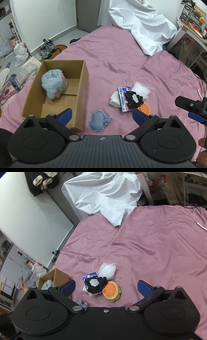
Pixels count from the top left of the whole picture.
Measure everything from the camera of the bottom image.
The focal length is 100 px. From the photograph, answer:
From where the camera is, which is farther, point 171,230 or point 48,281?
point 48,281

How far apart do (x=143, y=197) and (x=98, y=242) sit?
49.0cm

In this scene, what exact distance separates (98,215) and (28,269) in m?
1.960

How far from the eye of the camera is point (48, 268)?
132.3cm

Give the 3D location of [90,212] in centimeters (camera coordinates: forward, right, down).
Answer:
(63.6, -11.4, -31.8)

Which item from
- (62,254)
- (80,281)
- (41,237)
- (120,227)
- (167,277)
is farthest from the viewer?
(41,237)

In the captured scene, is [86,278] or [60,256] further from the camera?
[60,256]

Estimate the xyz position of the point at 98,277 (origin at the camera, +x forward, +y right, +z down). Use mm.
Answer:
(304, -23, 66)

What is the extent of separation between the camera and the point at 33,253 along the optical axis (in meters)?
1.113

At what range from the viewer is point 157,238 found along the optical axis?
30.7cm

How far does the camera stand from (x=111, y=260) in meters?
0.359

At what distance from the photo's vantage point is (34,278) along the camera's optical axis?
4.835 ft

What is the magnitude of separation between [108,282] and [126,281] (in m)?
0.055

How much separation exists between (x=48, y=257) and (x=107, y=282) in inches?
54.94

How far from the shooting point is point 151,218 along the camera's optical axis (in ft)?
1.226

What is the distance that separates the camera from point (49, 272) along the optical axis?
36.5 centimetres

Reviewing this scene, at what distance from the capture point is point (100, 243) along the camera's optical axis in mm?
439

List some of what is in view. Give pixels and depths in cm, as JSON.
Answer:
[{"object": "box", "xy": [57, 276], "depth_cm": 33.3}]
